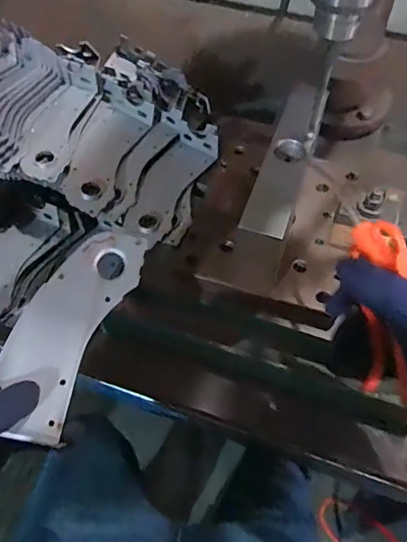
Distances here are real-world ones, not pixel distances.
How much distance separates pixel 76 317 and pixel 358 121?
47.3cm

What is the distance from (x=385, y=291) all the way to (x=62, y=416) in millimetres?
252

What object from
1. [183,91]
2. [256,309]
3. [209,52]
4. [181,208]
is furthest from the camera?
[209,52]

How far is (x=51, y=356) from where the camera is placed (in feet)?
1.222

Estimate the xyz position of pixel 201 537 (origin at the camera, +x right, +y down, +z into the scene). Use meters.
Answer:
(-0.002, 0.299, 0.541)

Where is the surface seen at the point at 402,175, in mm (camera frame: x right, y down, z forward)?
(250, -119, 615)

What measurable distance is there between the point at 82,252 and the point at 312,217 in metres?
0.273

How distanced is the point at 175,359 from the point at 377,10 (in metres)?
0.470

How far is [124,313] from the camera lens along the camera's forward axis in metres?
0.556

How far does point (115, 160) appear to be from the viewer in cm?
59.8

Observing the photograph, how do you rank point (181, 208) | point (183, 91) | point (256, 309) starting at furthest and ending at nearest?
point (183, 91), point (181, 208), point (256, 309)

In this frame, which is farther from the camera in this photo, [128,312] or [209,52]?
[209,52]

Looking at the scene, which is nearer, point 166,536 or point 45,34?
point 166,536

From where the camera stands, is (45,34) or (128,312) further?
(45,34)

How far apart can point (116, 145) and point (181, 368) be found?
0.285 meters

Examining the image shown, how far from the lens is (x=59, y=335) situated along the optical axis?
1.233ft

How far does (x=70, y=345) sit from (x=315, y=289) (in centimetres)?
25.2

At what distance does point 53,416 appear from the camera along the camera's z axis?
1.168 feet

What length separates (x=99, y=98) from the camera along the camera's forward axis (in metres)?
0.647

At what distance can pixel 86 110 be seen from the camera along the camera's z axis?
0.626m

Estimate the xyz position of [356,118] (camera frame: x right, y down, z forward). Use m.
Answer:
(0.204, -0.203, 0.653)

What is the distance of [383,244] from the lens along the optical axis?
37.3 centimetres

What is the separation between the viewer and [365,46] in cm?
60.1
